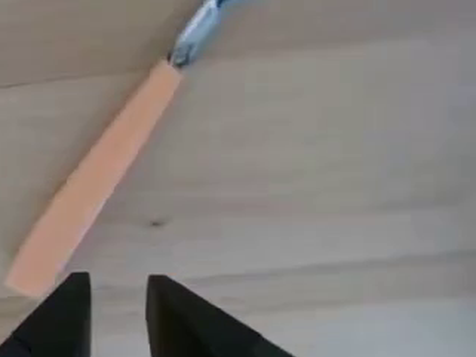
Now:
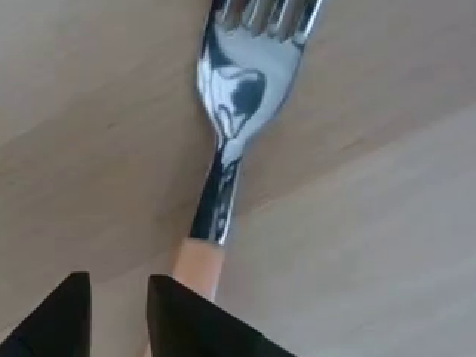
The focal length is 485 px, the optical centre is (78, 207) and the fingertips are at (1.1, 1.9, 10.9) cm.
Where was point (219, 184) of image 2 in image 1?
[198, 29]
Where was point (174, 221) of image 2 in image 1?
[158, 47]
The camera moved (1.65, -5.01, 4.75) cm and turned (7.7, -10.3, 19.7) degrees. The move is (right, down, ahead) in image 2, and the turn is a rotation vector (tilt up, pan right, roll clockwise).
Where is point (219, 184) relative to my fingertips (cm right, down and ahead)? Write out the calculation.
Same point in image 1: (198, 29)
Lens distortion: small
Corrected for the turn = (198, 29) rotated by (-7.7, 10.3, -19.7) degrees = (228, 47)
Shift in y = 47 - 184 = -137 px
Pixels from centre = 47 - 207 = -160 px
Depth = (focal length * move down - pixels from centre * move ahead) / shift = (485 * (-5.01) - (-160) * 4.75) / (-137) = (-2429.85 - (-760)) / (-137) = -1669.85 / (-137) = 12.2 cm
Right of the camera = (x - centre x) * depth / focal length = (219 - 78) * 12.2 / 485 = 3.5 cm
Down from the camera = (y - centre y) * depth / focal length = (184 - 207) * 12.2 / 485 = -0.6 cm
Offset = (right, down, depth) - fingertips = (3.5, -0.6, 12.2) - (1.1, 1.9, 10.9) = (2.4, -2.5, 1.3) cm
Is that point where the fingertips would close? no
